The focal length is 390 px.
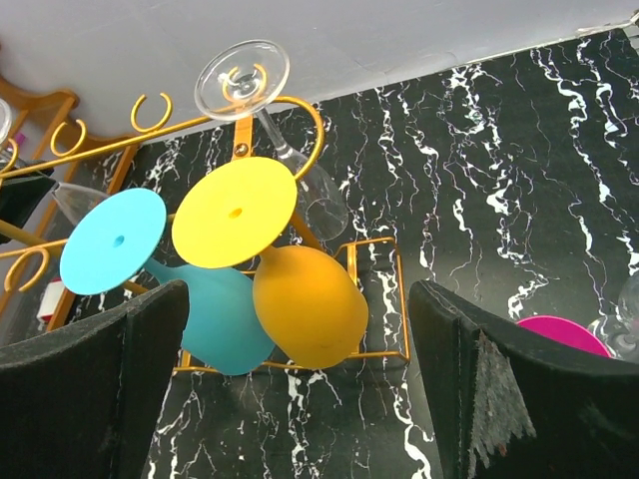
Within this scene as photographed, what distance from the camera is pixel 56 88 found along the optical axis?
2.530ft

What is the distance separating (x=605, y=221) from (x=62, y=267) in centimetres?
56.4

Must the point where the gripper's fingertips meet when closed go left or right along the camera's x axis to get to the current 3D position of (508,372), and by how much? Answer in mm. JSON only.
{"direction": "right", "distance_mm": 45}

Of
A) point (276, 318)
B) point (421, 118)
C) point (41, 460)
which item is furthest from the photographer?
point (421, 118)

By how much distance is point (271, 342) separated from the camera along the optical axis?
339 mm

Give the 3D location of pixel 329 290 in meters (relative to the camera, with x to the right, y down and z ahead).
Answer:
(0.007, 0.033, 0.272)

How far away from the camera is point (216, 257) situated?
0.199 m

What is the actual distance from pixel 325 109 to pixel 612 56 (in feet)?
1.498

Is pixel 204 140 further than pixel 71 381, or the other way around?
pixel 204 140

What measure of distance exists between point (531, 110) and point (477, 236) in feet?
0.758

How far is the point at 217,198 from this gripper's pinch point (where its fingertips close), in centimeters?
10.3

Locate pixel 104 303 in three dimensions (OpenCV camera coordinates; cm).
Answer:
(-37.3, 10.5, 67.4)

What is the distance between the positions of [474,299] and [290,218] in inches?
14.16

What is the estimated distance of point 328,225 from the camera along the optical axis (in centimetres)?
42.4

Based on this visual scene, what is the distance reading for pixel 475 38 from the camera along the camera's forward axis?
0.658m

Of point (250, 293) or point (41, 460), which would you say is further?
point (250, 293)

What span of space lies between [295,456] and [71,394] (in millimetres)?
447

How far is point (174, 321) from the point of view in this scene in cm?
13.4

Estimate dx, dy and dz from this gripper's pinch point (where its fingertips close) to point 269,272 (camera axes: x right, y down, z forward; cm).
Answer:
(-2.6, 0.3, 11.5)

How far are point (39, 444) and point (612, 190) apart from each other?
60.7 cm

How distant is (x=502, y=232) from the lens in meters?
0.513

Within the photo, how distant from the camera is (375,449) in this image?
43.9 cm

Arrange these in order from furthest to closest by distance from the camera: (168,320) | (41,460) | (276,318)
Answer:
(276,318)
(168,320)
(41,460)

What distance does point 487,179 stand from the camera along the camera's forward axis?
55.6cm

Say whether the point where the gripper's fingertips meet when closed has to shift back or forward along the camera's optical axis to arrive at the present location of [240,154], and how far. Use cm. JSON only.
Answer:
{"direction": "forward", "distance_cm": 9.4}

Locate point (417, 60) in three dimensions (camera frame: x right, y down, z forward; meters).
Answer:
(0.173, -0.324, 0.692)

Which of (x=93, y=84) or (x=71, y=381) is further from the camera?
(x=93, y=84)
